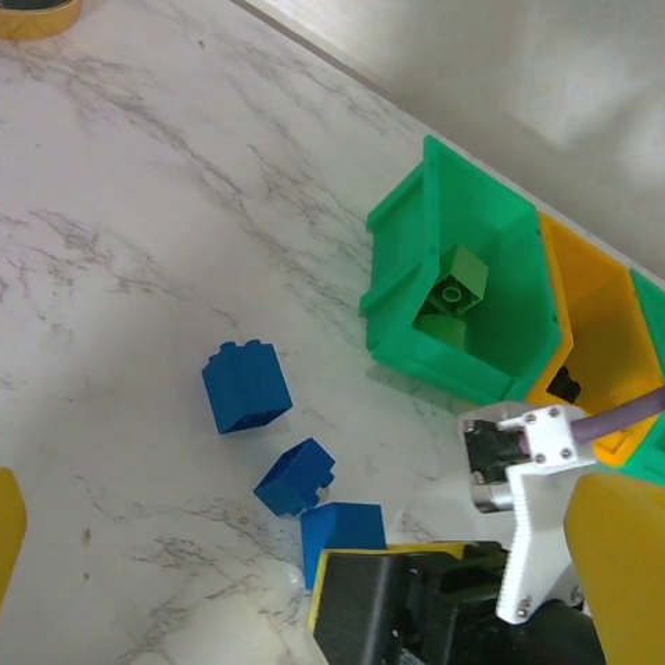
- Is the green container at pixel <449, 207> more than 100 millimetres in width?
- Yes.
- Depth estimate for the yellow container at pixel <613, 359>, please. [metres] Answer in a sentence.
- The camera is separated from the yellow container at pixel <613, 359> by 0.462 metres.
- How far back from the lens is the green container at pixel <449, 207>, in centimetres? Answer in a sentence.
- The camera is separated from the green container at pixel <449, 207> by 44.7 centimetres.
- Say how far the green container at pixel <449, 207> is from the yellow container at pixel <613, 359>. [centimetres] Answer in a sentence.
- In the real scene, the green container at pixel <449, 207> and the yellow container at pixel <613, 359> are separated by 19.3 centimetres, point to point.
